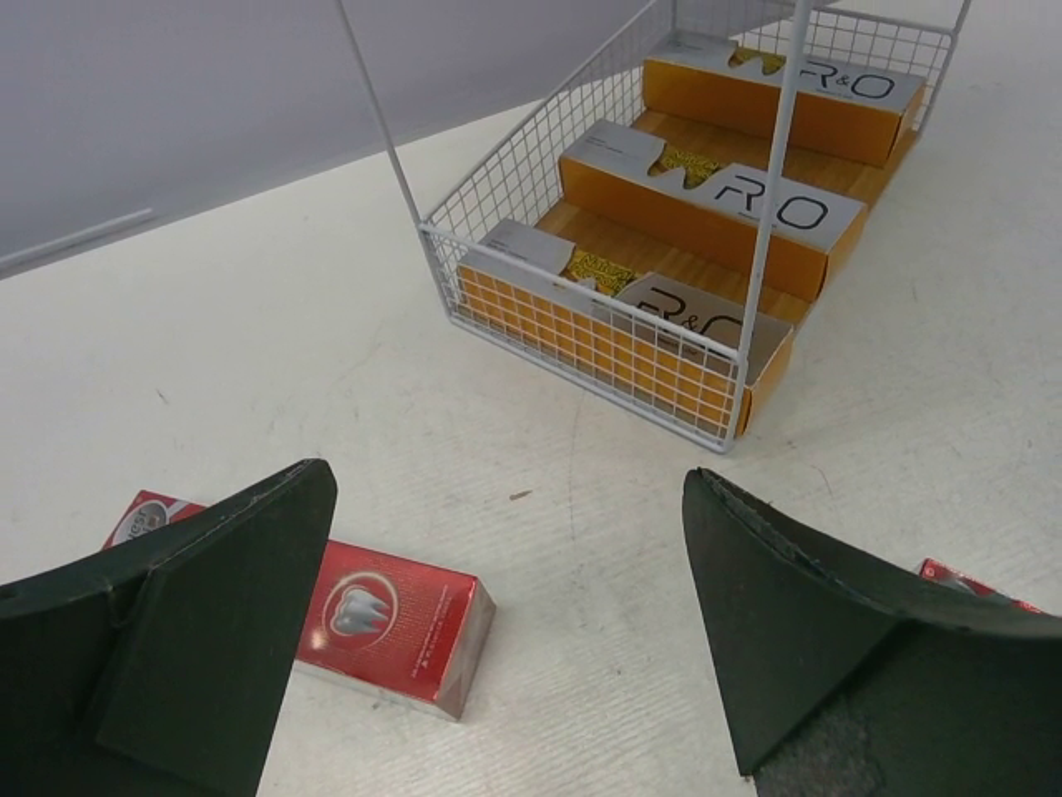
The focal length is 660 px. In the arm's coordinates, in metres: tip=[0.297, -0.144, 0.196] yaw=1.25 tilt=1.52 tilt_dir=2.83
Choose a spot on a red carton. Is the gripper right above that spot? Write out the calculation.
Red carton: pixel (395, 626)
Where the gripper would land: (573, 680)
Offset right in the image ≈ -0.072 m
Offset up in the image ≈ 0.014 m
Image right, in the arm's axes = (cos(yaw), sin(yaw)) = (cos(1.25), sin(1.25)) = (0.315, 0.949)
Image up, in the arm's axes = (-sin(yaw), cos(yaw)) = (-0.949, 0.315)
Move = offset right * image right + offset up * image up = -0.072 * (0.315, 0.949) + 0.014 * (-0.949, 0.315) = (-0.036, -0.064) m
New position = tip + move = (0.297, -0.144) + (-0.036, -0.064) = (0.261, -0.208) m
Distance to move = sqrt((-0.036)^2 + (-0.064)^2) = 0.073 m
Lined up (within 0.02 m)? 0.073 >= 0.02, so no
